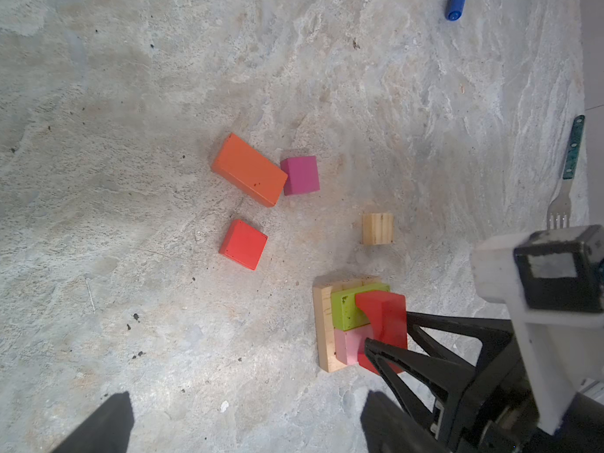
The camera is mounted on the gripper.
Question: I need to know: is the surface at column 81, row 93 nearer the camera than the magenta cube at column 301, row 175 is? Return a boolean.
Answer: True

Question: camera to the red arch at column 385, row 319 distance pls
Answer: 25.3 centimetres

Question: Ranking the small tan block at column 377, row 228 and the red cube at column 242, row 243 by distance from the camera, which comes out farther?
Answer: The small tan block

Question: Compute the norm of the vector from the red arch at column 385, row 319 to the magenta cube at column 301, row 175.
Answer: 13.3 centimetres

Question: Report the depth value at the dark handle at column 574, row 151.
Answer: 57.4 centimetres

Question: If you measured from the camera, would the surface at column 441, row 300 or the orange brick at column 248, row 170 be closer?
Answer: The orange brick at column 248, row 170

